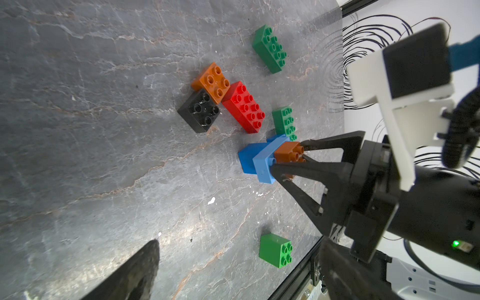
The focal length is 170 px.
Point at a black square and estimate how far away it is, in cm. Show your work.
Position in the image: (199, 110)
Edges: (187, 123), (212, 101)
Span in the image = √((212 − 187)² + (123 − 101)²) = 33 px
Real span ≈ 3.5 cm
Depth = focal length × real span ÷ span in the image = 170 × 3.5 ÷ 33 = 18.0 cm
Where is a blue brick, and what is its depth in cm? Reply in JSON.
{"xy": [264, 159], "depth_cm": 19.3}
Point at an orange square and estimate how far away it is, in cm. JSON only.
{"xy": [210, 80], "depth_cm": 18.2}
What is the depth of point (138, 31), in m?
0.151
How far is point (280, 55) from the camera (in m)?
0.280
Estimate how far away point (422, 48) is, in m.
0.092
